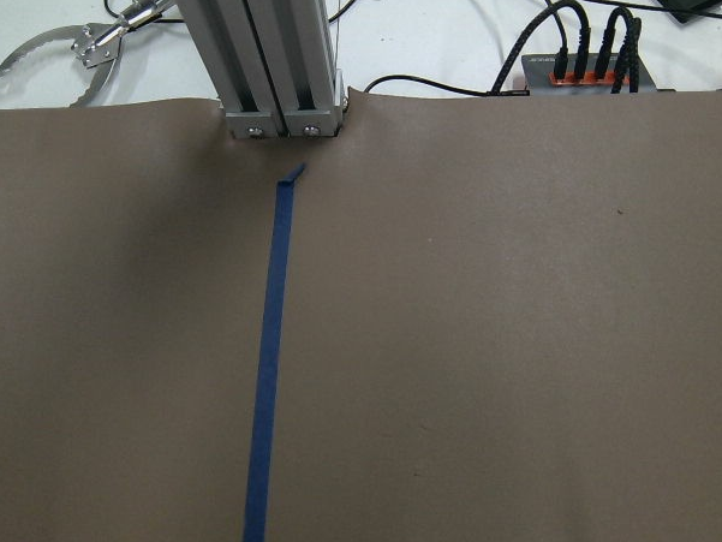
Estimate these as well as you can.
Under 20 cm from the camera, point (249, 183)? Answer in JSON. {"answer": false}
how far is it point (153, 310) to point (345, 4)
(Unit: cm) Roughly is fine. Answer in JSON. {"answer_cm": 36}
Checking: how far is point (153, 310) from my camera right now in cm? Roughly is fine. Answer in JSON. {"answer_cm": 30}
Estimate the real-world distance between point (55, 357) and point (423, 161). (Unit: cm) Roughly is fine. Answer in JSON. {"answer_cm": 23}
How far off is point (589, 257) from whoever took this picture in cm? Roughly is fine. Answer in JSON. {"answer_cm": 30}
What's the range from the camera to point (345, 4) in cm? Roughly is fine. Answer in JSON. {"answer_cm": 52}
